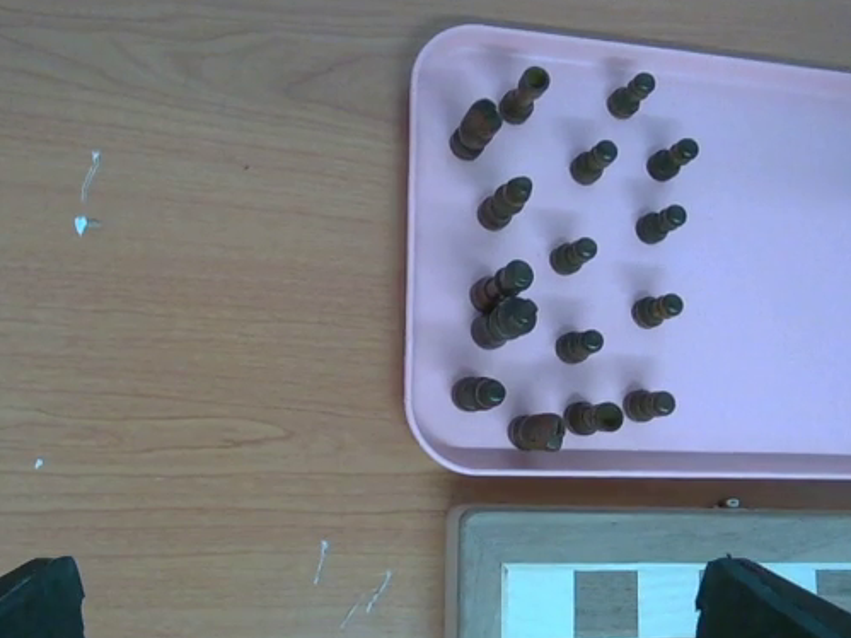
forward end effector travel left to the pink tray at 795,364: 0.25 m
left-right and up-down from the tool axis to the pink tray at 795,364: right 0.21 m, down 0.08 m
